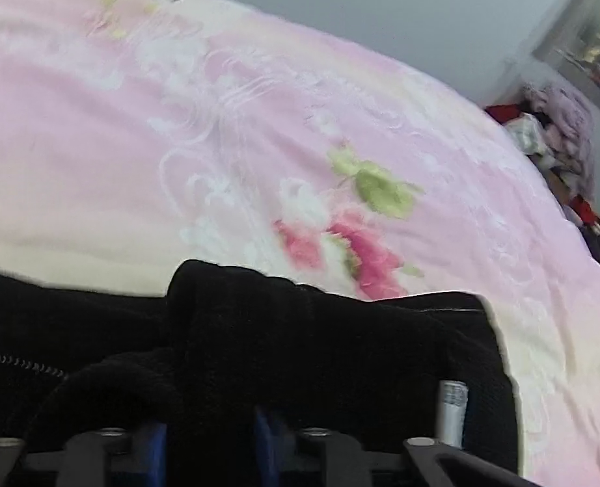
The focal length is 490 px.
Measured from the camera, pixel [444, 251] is 41.7 cm away.
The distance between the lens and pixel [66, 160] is 29.1 cm.
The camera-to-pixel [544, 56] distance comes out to 182.5 cm.
